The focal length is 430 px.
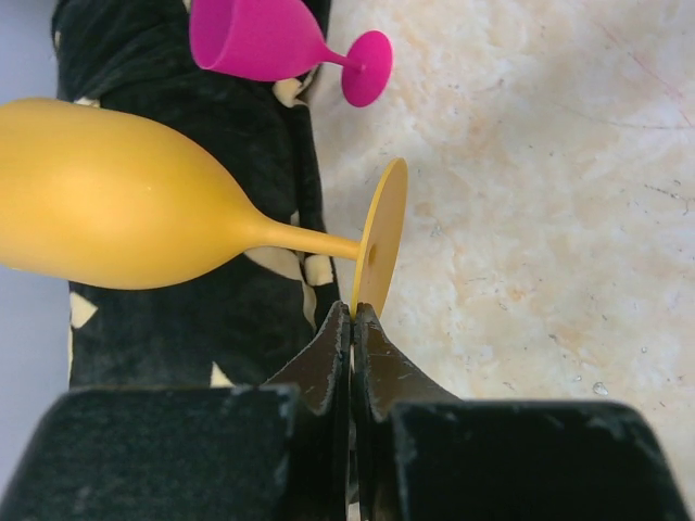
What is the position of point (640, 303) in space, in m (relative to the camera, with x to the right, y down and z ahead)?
(0.179, 0.026, 0.261)

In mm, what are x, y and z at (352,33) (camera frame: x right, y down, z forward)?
(-1, -244, 450)

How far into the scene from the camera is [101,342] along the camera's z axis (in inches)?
16.76

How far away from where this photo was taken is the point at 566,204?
0.293 m

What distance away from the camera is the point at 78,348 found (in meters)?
0.454

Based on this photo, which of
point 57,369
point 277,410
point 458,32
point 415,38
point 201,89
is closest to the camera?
point 277,410

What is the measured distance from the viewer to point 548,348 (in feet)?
0.996

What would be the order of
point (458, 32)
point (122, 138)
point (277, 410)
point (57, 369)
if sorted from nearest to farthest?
point (277, 410)
point (122, 138)
point (458, 32)
point (57, 369)

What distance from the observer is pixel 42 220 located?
0.158 m

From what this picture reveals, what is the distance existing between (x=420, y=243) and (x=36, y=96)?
1.954 feet

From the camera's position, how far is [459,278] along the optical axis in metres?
0.358

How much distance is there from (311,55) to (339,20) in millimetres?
132

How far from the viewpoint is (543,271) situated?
0.305 m

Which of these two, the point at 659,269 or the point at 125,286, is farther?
the point at 659,269

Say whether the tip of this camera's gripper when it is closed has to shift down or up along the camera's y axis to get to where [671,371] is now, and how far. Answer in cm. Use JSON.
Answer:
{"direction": "down", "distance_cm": 4.7}

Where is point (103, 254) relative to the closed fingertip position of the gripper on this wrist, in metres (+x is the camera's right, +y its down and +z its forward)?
(-0.096, -0.022, 0.012)

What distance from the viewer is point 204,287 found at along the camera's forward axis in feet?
1.314

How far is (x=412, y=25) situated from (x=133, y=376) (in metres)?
0.427

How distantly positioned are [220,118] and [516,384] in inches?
14.86

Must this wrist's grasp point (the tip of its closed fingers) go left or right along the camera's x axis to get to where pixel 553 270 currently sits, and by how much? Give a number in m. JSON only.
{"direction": "right", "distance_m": 0.142}

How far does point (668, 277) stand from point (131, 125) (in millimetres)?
296

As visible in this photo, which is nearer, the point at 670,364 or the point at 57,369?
the point at 670,364

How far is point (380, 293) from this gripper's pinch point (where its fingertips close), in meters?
0.037

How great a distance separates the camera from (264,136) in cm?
45.9

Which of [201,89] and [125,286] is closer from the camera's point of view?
[125,286]

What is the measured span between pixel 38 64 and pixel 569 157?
714 millimetres

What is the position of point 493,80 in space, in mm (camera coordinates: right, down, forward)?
(111, -142, 332)
